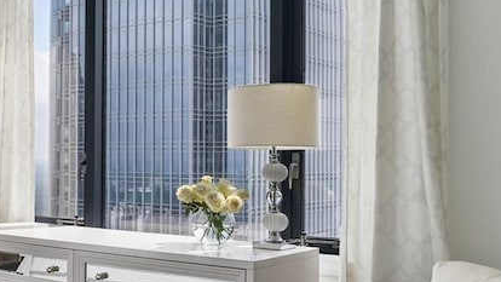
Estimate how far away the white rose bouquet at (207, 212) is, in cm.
304.7
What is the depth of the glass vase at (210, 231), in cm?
306.2
